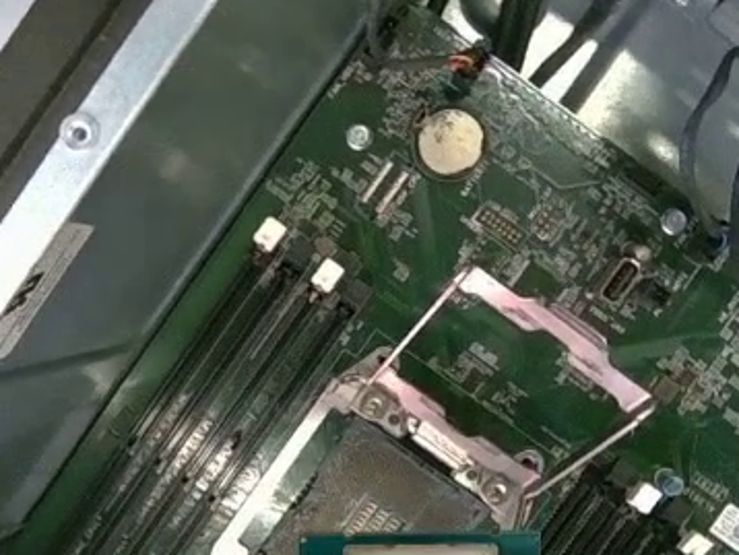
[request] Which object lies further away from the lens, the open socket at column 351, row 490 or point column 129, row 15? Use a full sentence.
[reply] Of the open socket at column 351, row 490 and point column 129, row 15, the camera is farther from the open socket at column 351, row 490.
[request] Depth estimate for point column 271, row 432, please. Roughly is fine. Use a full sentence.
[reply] In camera coordinates, point column 271, row 432 has a depth of 10 inches.
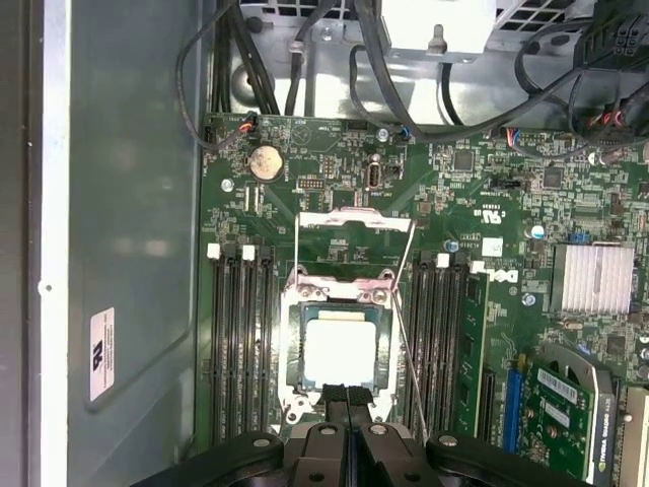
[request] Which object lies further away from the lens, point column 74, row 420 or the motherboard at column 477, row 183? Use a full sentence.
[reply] Of point column 74, row 420 and the motherboard at column 477, row 183, the camera is farther from the motherboard at column 477, row 183.
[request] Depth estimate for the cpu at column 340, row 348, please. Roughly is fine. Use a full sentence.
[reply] In camera coordinates, the cpu at column 340, row 348 has a depth of 10 inches.
